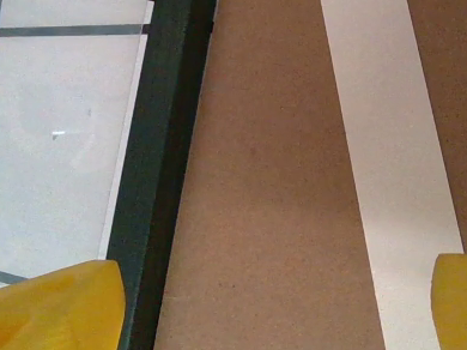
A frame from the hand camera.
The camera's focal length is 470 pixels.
Determine the axial distance between the fingertips and the white strip seen at x=399, y=169.
A) 2.4cm
B) 4.4cm
C) 7.8cm
B
Sighting down the gripper, is the white strip seen at x=399, y=169 within 1.8cm of that line?
A) Yes
B) No
B
